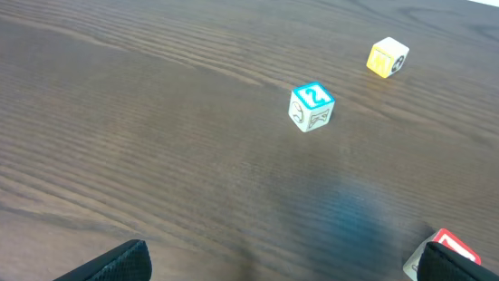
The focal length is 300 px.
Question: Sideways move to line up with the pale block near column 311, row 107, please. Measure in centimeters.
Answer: 2.5 centimeters to the right or so.

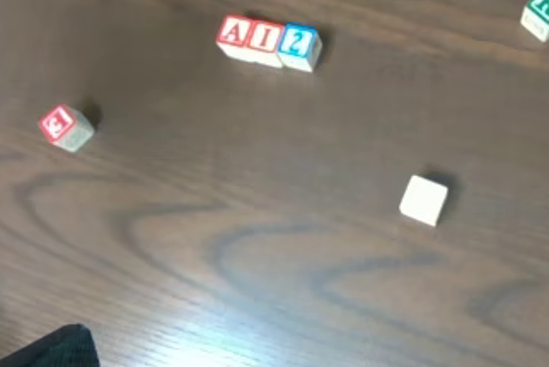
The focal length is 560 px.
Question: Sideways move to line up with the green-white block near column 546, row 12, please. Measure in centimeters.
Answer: 15.8 centimeters to the right or so.

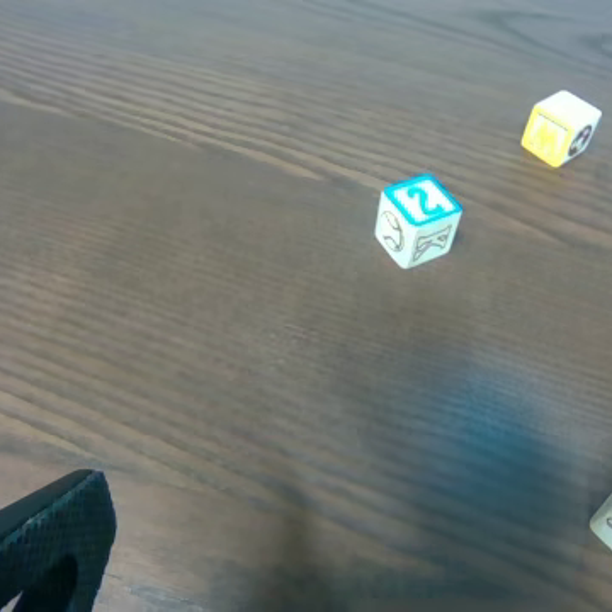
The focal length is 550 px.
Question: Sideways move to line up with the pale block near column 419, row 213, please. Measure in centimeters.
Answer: 2.7 centimeters to the right or so.

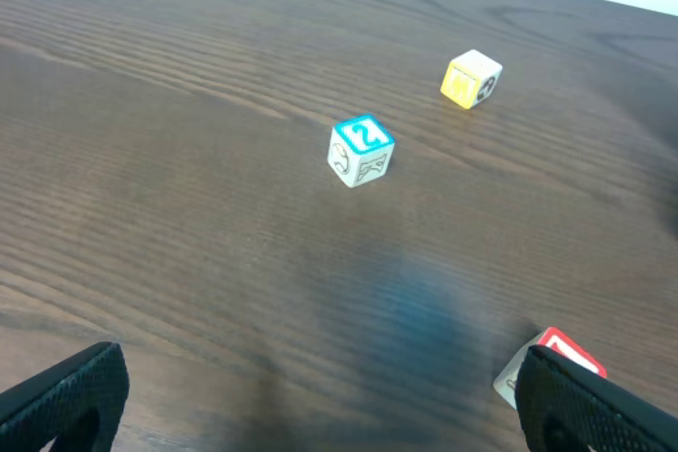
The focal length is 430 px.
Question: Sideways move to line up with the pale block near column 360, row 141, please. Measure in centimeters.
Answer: 2.6 centimeters to the right or so.

